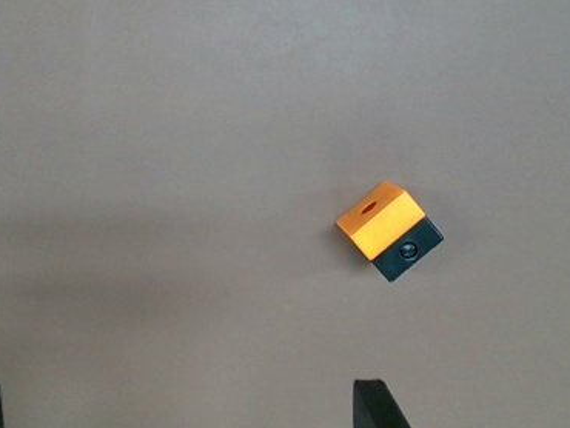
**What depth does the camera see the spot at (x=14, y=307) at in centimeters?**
About 65.2 cm.

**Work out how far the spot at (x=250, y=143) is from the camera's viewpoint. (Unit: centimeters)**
Its depth is about 64.9 cm.

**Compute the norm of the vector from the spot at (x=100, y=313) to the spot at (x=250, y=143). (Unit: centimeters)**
roughly 25.6 cm

